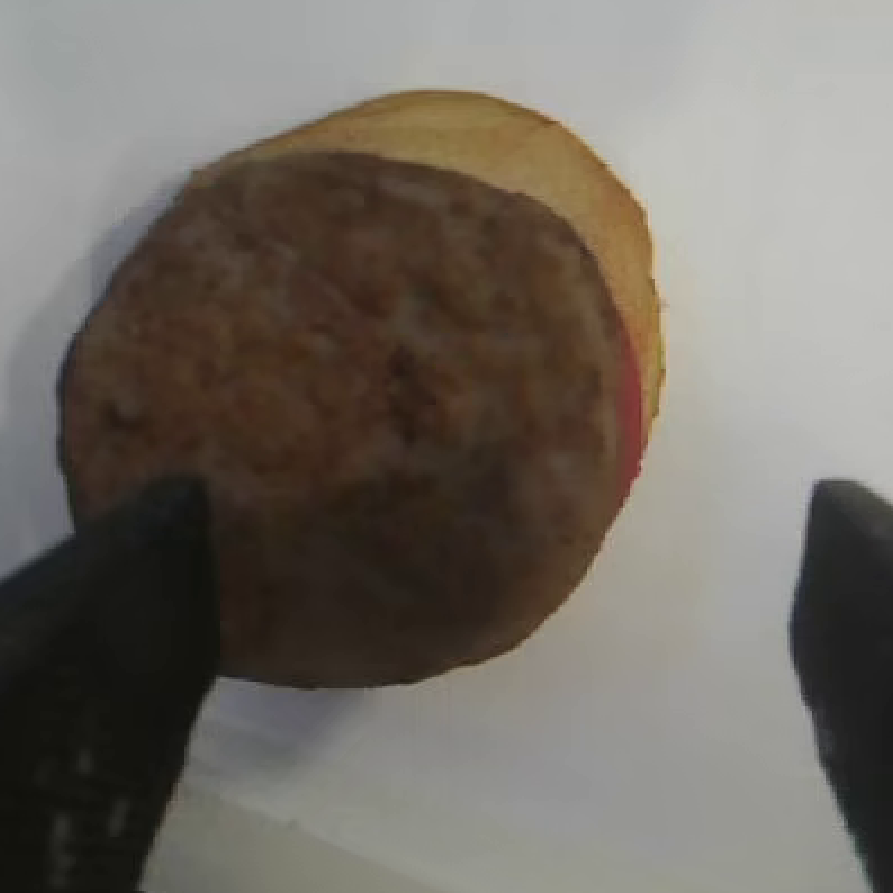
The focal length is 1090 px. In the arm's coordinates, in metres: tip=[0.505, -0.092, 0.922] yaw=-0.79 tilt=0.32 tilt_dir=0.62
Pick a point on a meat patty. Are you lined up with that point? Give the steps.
Meat patty: at (352, 415)
Spot straight below the gripper: (492, 474)
Offset right in the picture ≈ -0.021 m
Offset up in the picture ≈ 0.010 m
Picture right, in the arm's axes = (cos(yaw), sin(yaw)) = (cos(-0.79), sin(-0.79)) = (0.704, -0.710)
Picture up, in the arm's axes = (-sin(yaw), cos(yaw)) = (0.710, 0.704)
Move = offset right × picture right + offset up × picture up = -0.021 × (0.704, -0.710) + 0.010 × (0.710, 0.704) = (-0.008, 0.022) m
New position = tip + move = (0.505, -0.092) + (-0.008, 0.022) = (0.497, -0.070) m
Length of the move = √((-0.008)² + 0.022²) = 0.023 m
Lined up (within 0.02 m)? 0.023 ≥ 0.02, so no
